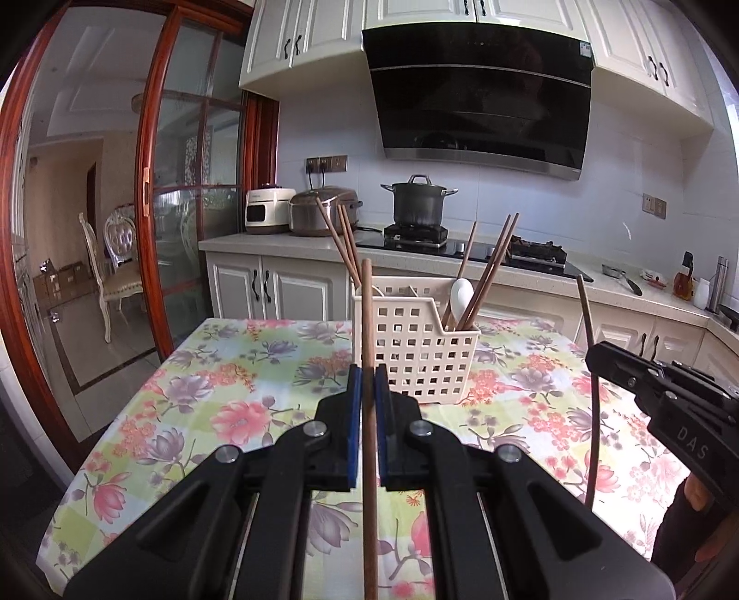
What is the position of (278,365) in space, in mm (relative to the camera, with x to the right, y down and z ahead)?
(-139, 97, 423)

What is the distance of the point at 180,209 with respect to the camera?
1.151 meters

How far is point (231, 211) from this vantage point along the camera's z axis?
149.3cm

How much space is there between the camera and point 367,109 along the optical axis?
1233mm

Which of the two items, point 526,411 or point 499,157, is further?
point 499,157

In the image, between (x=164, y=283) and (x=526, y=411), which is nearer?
(x=526, y=411)

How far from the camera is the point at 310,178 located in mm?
1482

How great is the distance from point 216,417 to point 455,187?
1292 millimetres

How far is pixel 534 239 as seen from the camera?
1146 mm

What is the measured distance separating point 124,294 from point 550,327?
2.657m

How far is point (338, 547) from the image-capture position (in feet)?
0.548

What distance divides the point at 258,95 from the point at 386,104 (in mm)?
904

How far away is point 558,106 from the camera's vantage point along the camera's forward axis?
71.6cm

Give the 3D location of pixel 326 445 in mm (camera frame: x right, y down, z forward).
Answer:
(-12, 40, 74)

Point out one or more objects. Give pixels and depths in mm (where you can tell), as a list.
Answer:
- flowered cloth (231, 393): 346 mm
- dark pot (418, 201): 964 mm
- counter (277, 243): 1029 mm
- red-framed glass sliding door (185, 185)
- cream slotted utensil basket (416, 351): 313 mm
- white spoon (461, 296): 342 mm

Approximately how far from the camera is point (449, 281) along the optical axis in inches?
14.50

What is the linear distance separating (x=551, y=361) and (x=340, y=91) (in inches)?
62.08

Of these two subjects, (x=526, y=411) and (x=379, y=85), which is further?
(x=379, y=85)
